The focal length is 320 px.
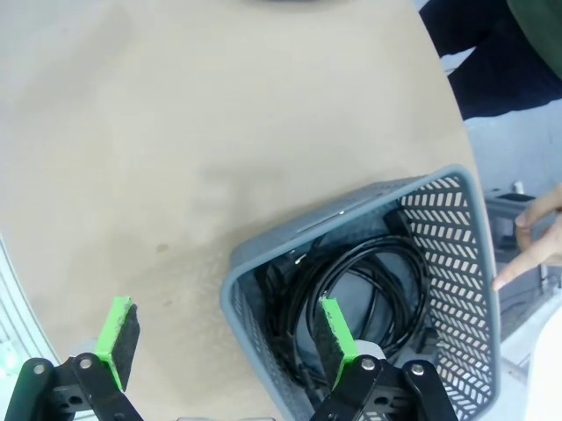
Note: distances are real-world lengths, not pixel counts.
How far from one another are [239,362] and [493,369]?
0.29 m

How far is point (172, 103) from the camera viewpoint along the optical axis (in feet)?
0.98

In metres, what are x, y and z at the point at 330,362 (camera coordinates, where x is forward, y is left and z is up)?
(0.106, -0.018, -0.052)

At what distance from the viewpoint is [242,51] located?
31.0 centimetres

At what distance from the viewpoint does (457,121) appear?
14.71 inches

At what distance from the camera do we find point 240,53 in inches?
12.19

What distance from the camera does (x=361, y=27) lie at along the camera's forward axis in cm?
33.6

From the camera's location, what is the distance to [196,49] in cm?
29.9

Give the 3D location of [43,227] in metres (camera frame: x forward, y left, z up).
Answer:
(0.278, 0.256, -0.010)

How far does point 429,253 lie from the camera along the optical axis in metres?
0.33

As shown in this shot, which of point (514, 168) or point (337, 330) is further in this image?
point (514, 168)

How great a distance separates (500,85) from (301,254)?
0.62 m

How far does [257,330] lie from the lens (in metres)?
0.30

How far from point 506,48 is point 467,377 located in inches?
24.32

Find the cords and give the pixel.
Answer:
[351,290]

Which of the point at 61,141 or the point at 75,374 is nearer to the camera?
the point at 75,374

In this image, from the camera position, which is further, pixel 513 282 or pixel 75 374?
pixel 513 282

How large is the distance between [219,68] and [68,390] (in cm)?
31.5
